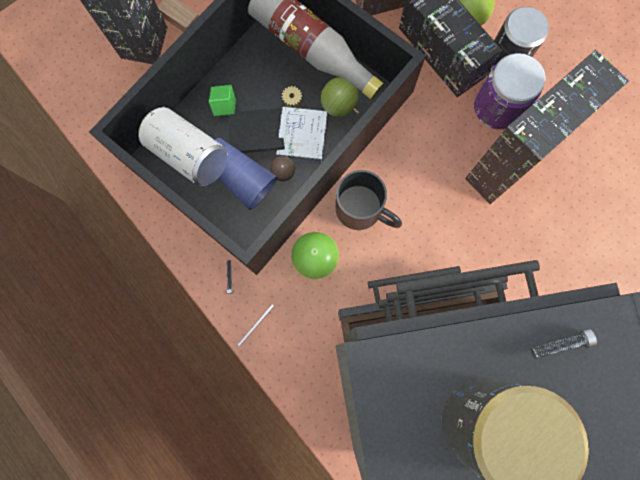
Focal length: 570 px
**Question:** is the mug located at column 363, row 201 nearer to camera compared to the spot at pixel column 526, row 335
Reply YES or NO.
**Answer:** NO

**Question:** is the spot at pixel column 38, row 466 nearer to camera compared to the block located at column 222, row 100
Reply YES or NO.
**Answer:** NO

**Question:** At what distance from the camera does the ball located at column 282, row 168 appear? Answer in a sentence.
**Answer:** Its depth is about 87.7 centimetres.

**Question:** How far away does the cup located at column 245, row 177 sit from the point where this was shot? Answer in a sentence.
**Answer:** It's 83.0 centimetres away.

**Question:** Do you think the spot at pixel column 192, row 443 or the spot at pixel column 318, row 246 is closer to the camera? Answer in a sentence.
**Answer:** I'd say the spot at pixel column 318, row 246.

